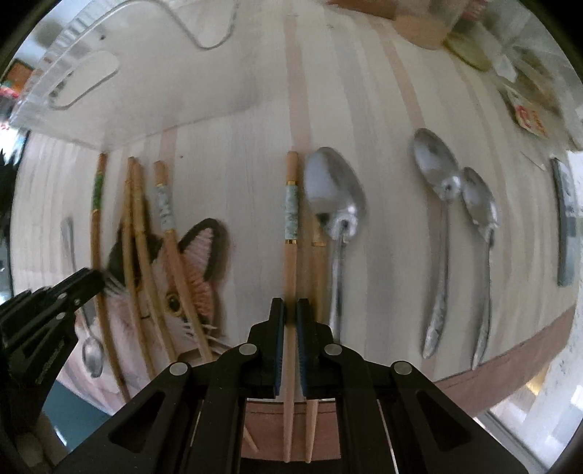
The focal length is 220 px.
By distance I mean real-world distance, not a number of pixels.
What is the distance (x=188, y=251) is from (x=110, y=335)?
3.95 inches

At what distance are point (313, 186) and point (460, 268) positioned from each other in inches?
3.66

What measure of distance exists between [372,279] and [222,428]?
92 millimetres

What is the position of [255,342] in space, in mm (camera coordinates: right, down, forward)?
(-14, 38, 82)

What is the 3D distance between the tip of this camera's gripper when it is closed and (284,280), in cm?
2.7

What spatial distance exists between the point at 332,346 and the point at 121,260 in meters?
0.14

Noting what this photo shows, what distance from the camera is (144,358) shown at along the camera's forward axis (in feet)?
0.37

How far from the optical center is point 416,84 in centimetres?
11.1

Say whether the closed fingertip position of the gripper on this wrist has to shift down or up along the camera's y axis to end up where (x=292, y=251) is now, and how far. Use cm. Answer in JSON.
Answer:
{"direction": "up", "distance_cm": 3.3}

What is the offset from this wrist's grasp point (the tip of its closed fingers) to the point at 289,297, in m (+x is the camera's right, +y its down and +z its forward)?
(-0.002, -0.011, -0.019)

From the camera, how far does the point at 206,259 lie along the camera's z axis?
11.5 centimetres

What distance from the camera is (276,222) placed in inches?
4.40

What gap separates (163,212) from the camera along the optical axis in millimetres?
115

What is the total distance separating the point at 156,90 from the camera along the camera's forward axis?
12.3cm

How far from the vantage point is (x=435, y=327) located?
10.1cm

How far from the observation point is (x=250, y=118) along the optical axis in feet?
0.37

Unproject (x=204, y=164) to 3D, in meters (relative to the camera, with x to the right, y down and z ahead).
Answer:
(-0.049, -0.045, 0.115)

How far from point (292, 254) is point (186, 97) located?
0.13 metres

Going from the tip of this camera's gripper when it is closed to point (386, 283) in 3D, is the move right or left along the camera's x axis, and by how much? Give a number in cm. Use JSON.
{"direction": "right", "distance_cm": 4.6}

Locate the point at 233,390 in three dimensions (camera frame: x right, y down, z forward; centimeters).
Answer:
(-1.7, 4.2, 5.4)

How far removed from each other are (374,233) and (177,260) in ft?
0.35

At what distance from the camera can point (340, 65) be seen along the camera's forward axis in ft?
0.38
